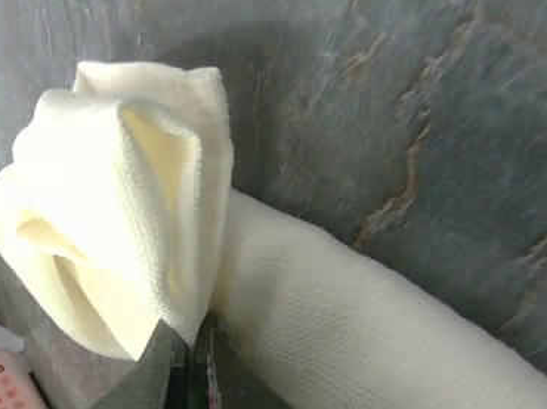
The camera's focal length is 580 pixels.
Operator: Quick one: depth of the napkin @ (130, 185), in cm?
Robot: 12.7 cm
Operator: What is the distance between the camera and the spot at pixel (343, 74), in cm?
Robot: 11.9 cm
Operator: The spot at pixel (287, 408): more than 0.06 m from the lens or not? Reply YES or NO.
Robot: YES
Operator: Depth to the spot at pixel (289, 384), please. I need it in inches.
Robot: 5.1 in
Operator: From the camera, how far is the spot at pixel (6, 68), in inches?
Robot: 9.6 in
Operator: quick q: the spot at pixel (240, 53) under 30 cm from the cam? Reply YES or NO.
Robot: YES
